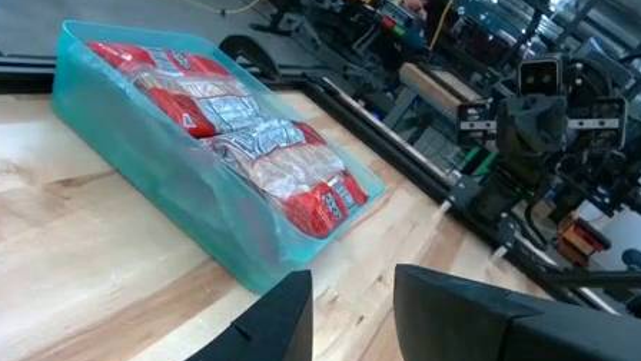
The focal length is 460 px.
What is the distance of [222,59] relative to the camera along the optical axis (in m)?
0.476

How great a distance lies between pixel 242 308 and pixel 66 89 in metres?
0.214

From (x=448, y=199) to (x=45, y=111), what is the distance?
551 millimetres

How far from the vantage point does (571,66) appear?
59.1cm

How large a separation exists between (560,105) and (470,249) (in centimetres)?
22.5

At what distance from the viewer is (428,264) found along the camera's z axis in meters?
0.543

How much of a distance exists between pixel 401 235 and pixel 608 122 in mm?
288

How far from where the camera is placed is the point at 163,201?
0.343 m

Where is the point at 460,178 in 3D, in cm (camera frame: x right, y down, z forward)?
(22.6, -0.3, 75.9)

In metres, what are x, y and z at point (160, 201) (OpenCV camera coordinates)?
(-0.120, 0.016, 0.344)

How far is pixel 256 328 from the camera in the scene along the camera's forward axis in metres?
0.073

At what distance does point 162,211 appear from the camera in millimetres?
346

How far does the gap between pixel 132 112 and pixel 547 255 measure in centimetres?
63.5

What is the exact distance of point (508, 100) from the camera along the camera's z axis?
0.586 metres

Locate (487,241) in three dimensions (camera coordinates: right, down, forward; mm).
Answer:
(255, 94, 710)

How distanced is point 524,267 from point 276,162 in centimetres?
49.0

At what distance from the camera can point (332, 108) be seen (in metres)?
0.777

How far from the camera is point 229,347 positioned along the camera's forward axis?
66 mm

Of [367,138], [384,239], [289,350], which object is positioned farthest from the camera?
[367,138]

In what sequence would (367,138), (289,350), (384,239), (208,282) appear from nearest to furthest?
(289,350)
(208,282)
(384,239)
(367,138)

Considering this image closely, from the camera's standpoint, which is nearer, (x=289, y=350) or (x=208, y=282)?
(x=289, y=350)

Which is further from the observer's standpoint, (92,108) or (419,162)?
(419,162)

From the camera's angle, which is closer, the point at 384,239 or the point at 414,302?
the point at 414,302
